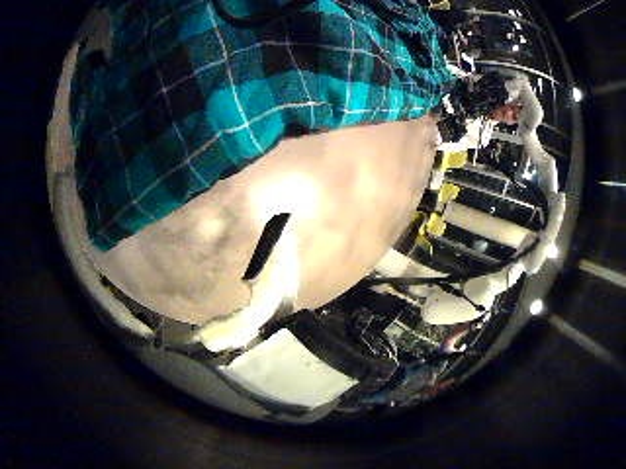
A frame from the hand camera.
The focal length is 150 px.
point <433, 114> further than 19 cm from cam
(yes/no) yes
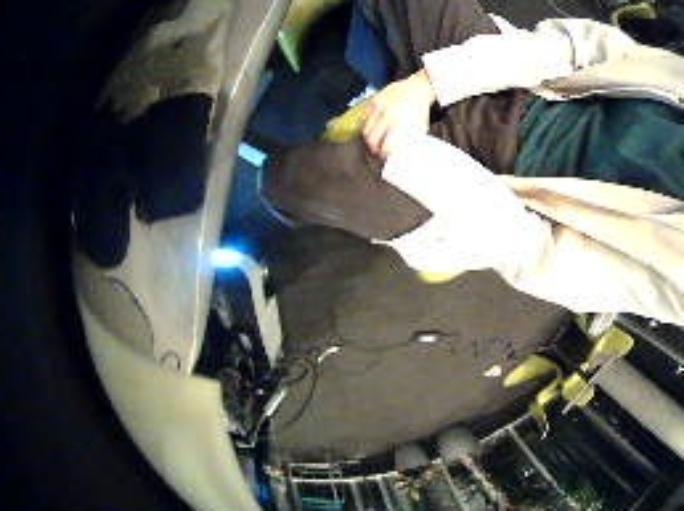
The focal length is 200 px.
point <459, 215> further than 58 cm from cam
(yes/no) no
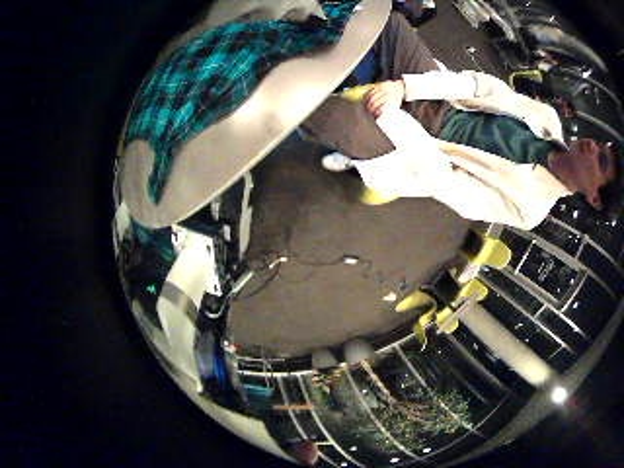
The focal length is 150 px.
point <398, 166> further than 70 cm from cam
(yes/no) no
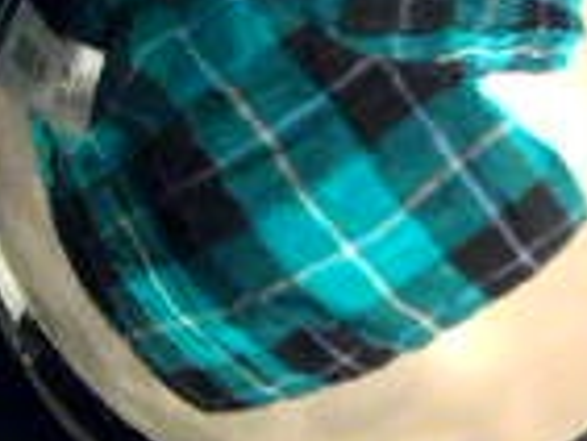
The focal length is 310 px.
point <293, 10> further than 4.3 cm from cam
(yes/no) yes
